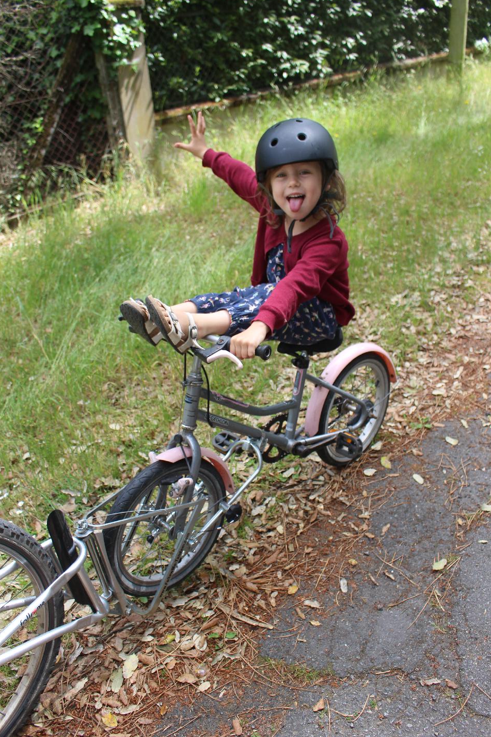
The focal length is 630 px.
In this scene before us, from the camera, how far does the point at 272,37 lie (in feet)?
28.2

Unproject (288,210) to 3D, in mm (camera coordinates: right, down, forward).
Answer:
(196, -710, 2812)

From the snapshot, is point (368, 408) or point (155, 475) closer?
point (155, 475)

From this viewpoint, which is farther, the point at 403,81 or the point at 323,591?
the point at 403,81

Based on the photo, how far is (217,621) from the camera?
112 inches

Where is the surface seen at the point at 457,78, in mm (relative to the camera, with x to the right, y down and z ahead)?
(3368, -4616, 9902)

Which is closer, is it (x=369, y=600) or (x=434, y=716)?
(x=434, y=716)

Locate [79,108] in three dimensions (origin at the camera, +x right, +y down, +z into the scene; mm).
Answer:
(-1851, -2892, 6942)

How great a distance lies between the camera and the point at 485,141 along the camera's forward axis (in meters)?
7.59

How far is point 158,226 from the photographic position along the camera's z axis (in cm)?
606

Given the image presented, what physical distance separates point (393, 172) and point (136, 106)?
9.80 feet

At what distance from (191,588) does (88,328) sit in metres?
2.35

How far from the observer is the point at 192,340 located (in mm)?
2373

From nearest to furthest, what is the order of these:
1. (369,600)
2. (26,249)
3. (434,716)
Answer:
(434,716) < (369,600) < (26,249)

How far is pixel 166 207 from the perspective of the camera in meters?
6.54

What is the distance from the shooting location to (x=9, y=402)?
4.09m

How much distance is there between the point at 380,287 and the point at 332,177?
255 centimetres

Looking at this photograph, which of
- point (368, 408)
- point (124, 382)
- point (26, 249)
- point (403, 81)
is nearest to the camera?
point (368, 408)

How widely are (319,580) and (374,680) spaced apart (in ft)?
1.89

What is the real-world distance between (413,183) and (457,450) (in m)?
3.95

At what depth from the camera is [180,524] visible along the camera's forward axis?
109 inches

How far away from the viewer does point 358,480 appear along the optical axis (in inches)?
144

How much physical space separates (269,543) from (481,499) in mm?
1179
